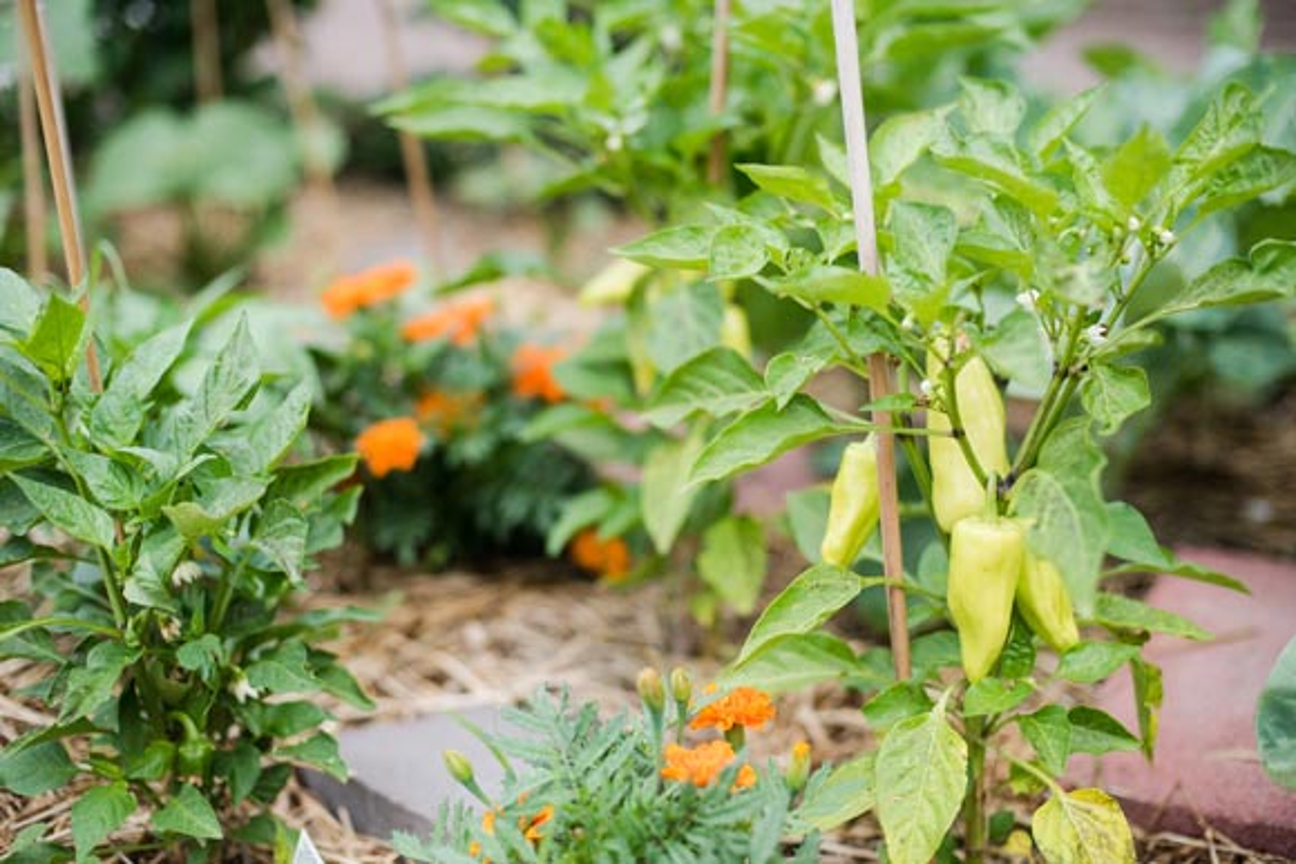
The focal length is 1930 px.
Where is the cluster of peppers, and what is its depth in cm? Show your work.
Pixel: (964, 519)
Endpoints: (928, 358), (1058, 648)
Apparent span = √((1058 - 928)² + (648 - 358)²) = 318 px
Actual span ≈ 18.1 cm
Depth = focal length · actual span / apparent span = 1930 · 18.1 / 318 = 109.9 cm
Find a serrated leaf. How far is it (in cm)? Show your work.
Pixel: (765, 438)
Endpoints: (693, 467), (825, 414)
Apparent span = √((825 - 693)² + (467 - 414)²) = 142 px
Actual span ≈ 8.3 cm
Depth = focal length · actual span / apparent span = 1930 · 8.3 / 142 = 112.8 cm
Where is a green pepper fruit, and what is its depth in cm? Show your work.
Pixel: (977, 432)
Endpoints: (948, 532), (973, 358)
Apparent span = √((973 - 948)² + (532 - 358)²) = 176 px
Actual span ≈ 10.2 cm
Depth = focal length · actual span / apparent span = 1930 · 10.2 / 176 = 111.9 cm
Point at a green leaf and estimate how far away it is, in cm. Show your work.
Pixel: (1066, 510)
Endpoints: (1060, 427), (1078, 612)
Apparent span = √((1078 - 1060)² + (612 - 427)²) = 186 px
Actual span ≈ 9.8 cm
Depth = focal length · actual span / apparent span = 1930 · 9.8 / 186 = 101.7 cm
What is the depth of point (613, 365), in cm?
155.1
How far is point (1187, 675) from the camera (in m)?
1.442
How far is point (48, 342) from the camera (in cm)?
108.4
